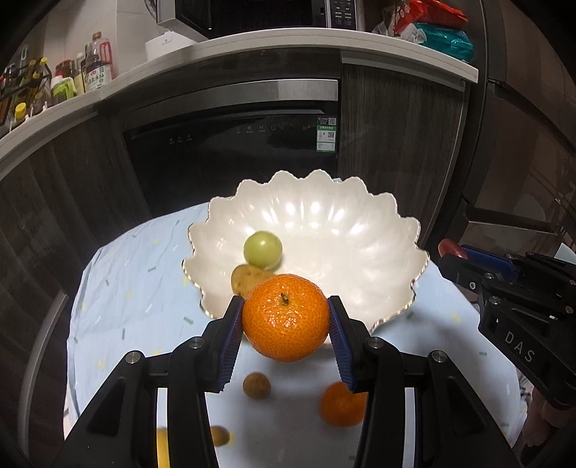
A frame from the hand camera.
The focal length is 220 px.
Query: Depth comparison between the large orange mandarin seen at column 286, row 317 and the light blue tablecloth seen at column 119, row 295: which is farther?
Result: The light blue tablecloth.
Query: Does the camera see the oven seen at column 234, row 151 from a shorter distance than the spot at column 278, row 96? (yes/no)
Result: No.
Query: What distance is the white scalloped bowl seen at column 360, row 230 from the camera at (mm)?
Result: Around 316 millimeters.
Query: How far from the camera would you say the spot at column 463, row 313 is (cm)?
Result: Around 20.7 centimeters.
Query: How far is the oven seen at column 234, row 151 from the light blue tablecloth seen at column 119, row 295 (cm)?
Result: Around 40.3 centimeters.
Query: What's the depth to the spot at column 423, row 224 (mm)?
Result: Around 581 millimeters.
